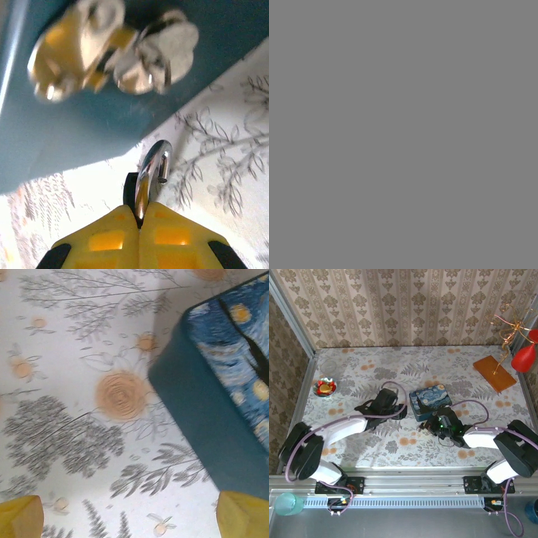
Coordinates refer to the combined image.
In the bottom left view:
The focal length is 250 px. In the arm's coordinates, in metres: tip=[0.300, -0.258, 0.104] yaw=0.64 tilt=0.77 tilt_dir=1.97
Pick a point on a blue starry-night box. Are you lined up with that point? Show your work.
Blue starry-night box: at (205, 410)
Going straight down, the gripper lands at: (102, 499)
Error right in the picture ≈ 0.057 m
Error up in the picture ≈ 0.053 m
Picture right, in the arm's axes = (cos(yaw), sin(yaw)) = (cos(0.64), sin(0.64)) = (0.802, 0.597)
Picture up, in the arm's axes = (-sin(yaw), cos(yaw)) = (-0.597, 0.802)
Move = error right * picture right + error up * picture up = 0.057 * (0.802, 0.597) + 0.053 * (-0.597, 0.802) = (0.014, 0.077) m
Target = tip + move = (0.300, -0.258) + (0.014, 0.077) = (0.314, -0.181) m
Length of the move = sqrt(0.014^2 + 0.077^2) = 0.078 m
Lined up (within 0.02 m)? 0.078 >= 0.02, so no
